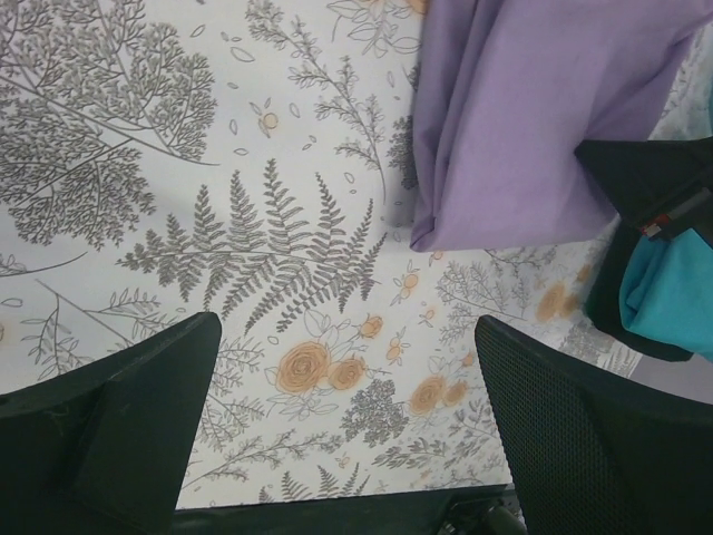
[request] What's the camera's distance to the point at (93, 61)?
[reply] 16.9 cm.
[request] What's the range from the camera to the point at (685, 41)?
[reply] 32.0 cm.
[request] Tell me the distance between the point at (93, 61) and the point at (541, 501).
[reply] 20.8 cm.
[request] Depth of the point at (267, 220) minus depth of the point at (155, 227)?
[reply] 3.1 cm.
